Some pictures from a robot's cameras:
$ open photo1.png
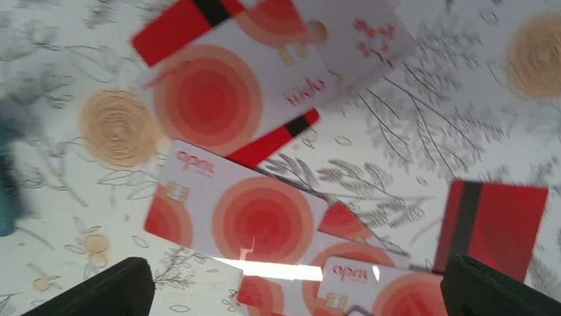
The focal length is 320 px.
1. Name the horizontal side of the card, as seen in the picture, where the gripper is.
left
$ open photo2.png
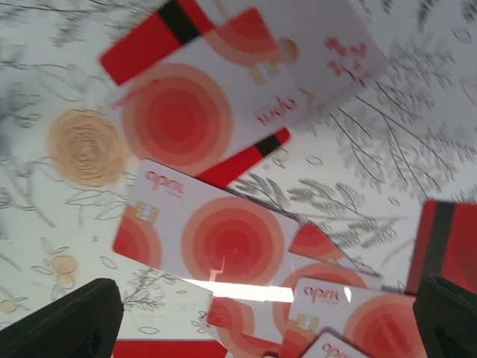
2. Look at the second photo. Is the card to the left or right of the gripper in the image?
right
